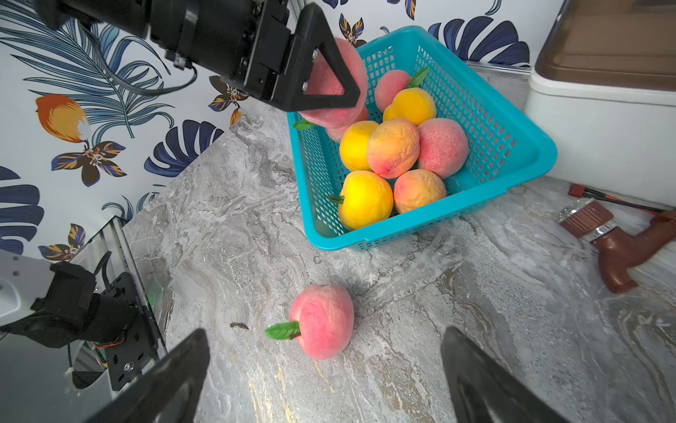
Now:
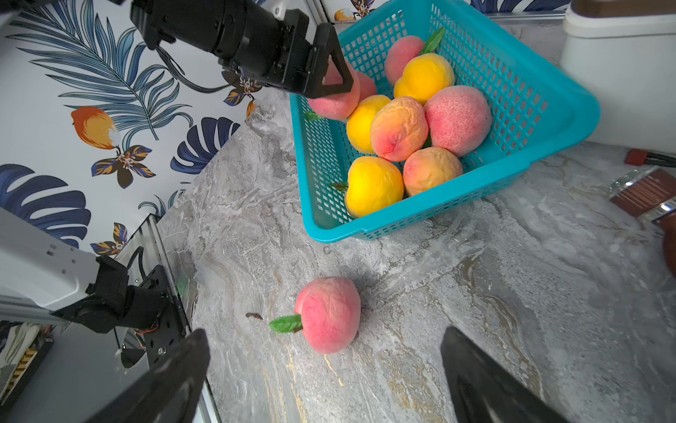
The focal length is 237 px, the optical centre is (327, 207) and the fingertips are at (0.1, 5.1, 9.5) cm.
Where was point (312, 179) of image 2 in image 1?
[310, 189]
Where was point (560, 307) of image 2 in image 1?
[525, 312]
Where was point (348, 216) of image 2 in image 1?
[341, 228]
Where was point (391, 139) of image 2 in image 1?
[388, 158]
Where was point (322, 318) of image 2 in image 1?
[322, 324]
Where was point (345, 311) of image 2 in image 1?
[343, 316]
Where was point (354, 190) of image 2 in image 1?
[350, 203]
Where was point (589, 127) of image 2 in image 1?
[549, 164]
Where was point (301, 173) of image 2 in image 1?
[300, 182]
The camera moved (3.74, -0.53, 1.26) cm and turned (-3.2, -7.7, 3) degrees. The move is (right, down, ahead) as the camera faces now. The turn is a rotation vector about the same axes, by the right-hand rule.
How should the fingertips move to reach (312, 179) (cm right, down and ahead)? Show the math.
In image 1: (310, 189)
Lens distortion: small
Corrected for the turn = (310, 189) rotated by (3.2, 7.7, -3) degrees = (341, 176)
Shift in x = 341 - 312 = 29 px
Pixels from centre = 341 - 327 = 14 px
Depth = (focal length * move right - pixels from centre * move ahead) / shift = (237 * 3.74 - 14 * 1.26) / 29 = (886.38 - 17.64) / 29 = 868.74 / 29 = 30.0 cm
Right of the camera: about -2.0 cm
Down from the camera: about -3.3 cm
From the fingertips = (right, down, depth) - fingertips = (-2.0, -3.3, 30.0) - (0.1, 5.1, 9.5) = (-2.1, -8.4, 20.5) cm
Would closing now pinch that exact spot? no
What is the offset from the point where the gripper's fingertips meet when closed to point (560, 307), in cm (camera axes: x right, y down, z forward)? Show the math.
In image 1: (525, 312)
Lens distortion: small
Corrected for the turn = (525, 312) rotated by (3.2, 7.7, -3) degrees = (586, 297)
Shift in x = 586 - 560 = 26 px
Pixels from centre = 586 - 327 = 259 px
Depth = (focal length * move right - pixels from centre * move ahead) / shift = (237 * 3.74 - 259 * 1.26) / 26 = (886.38 - 326.34) / 26 = 560.04 / 26 = 21.5 cm
Right of the camera: about 21.2 cm
Down from the camera: about 8.5 cm
From the fingertips = (right, down, depth) - fingertips = (21.2, 8.5, 21.5) - (0.1, 5.1, 9.5) = (21.1, 3.4, 12.0) cm
Would closing now pinch that exact spot? no
